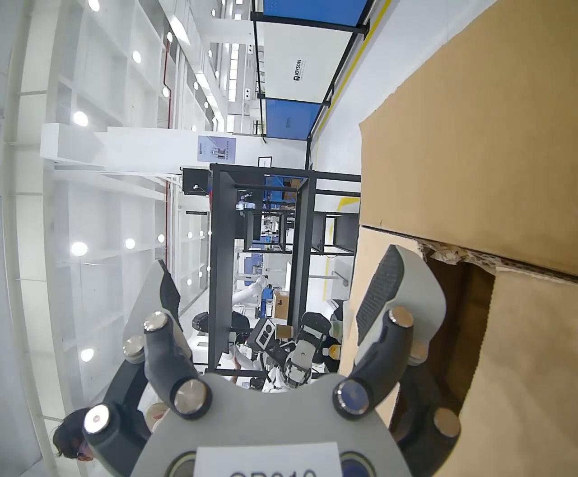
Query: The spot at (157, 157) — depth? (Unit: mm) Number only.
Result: 3637
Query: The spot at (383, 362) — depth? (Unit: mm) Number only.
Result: 61
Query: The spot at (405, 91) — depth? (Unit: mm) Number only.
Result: 151
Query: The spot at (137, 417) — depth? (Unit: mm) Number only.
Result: 71
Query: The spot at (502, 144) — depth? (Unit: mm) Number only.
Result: 89
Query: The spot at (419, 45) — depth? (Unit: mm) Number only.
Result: 1262
